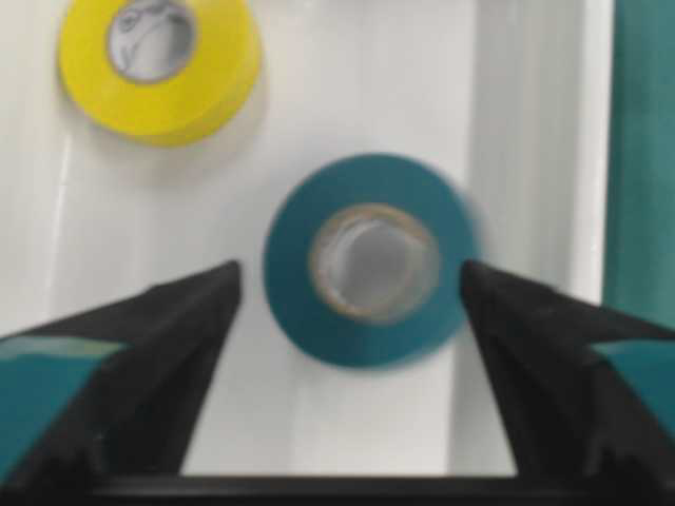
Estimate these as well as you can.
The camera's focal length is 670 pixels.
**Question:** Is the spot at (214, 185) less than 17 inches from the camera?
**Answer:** yes

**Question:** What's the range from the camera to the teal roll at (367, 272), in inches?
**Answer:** 8.9 inches

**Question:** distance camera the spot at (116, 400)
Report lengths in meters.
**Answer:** 0.092 meters

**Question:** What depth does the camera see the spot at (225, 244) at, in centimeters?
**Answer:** 25.4 centimeters

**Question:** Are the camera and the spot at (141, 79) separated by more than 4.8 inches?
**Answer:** yes

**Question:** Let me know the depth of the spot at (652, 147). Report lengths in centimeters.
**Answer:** 23.4 centimeters

